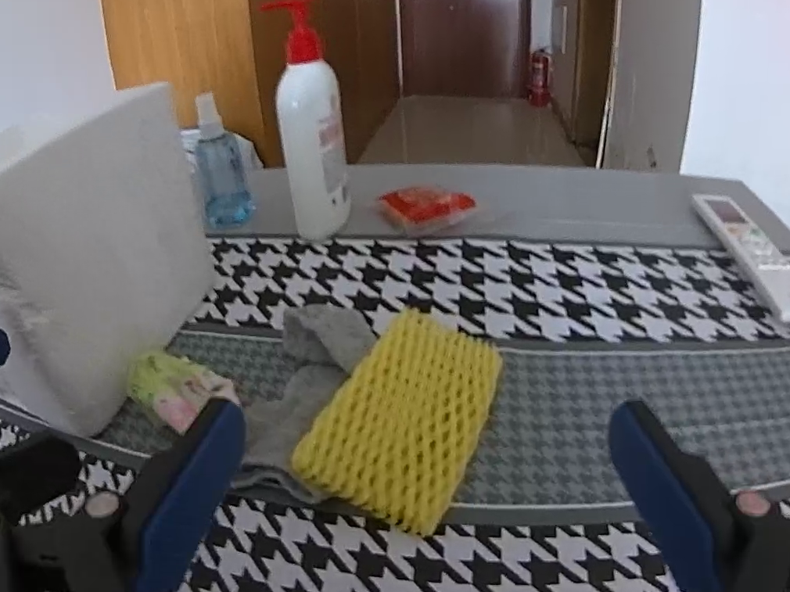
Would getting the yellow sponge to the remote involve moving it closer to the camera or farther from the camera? farther
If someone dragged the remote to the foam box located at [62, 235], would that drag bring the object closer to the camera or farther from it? closer
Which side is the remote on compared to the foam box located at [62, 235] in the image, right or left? right
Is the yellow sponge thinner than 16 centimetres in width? yes
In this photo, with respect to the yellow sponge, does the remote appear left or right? right
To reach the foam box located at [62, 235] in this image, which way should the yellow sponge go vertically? up
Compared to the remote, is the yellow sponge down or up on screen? down
